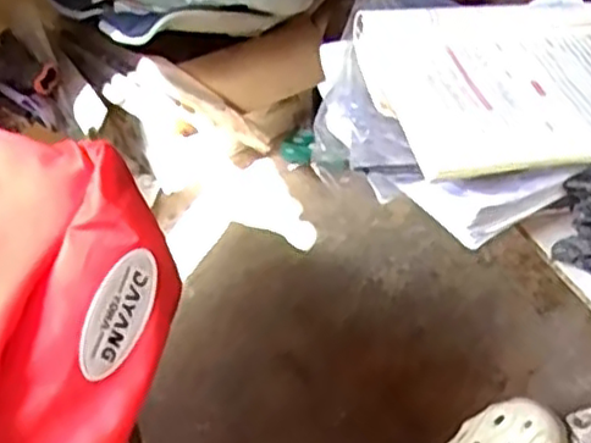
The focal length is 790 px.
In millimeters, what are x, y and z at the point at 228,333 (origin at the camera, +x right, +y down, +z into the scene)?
(-100, 169, 1201)

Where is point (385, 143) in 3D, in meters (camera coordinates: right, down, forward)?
(0.077, -0.067, 0.680)

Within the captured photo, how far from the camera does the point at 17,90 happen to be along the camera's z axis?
1205mm

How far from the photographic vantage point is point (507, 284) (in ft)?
4.07

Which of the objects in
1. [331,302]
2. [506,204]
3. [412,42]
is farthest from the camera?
[331,302]

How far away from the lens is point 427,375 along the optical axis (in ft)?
3.64

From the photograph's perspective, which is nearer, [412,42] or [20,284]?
[20,284]

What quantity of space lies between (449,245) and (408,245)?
0.228ft

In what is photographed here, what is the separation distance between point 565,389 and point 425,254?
1.070 feet

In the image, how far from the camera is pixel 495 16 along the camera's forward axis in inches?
30.32

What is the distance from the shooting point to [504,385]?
109.4 cm

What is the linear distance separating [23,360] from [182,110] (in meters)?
0.78

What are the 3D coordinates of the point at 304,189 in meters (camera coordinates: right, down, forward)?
(0.016, -0.057, 1.420)

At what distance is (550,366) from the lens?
1102 millimetres

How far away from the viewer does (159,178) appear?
4.742 feet

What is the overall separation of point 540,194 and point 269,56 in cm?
84.4

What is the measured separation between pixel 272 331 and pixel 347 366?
0.14 m

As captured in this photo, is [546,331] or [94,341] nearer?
[94,341]

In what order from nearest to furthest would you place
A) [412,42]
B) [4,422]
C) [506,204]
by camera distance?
[4,422], [506,204], [412,42]

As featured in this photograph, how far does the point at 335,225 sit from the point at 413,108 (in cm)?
68.5

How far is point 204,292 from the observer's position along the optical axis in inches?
49.58

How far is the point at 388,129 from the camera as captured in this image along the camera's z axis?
0.68 m

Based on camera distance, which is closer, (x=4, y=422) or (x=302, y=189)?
(x=4, y=422)
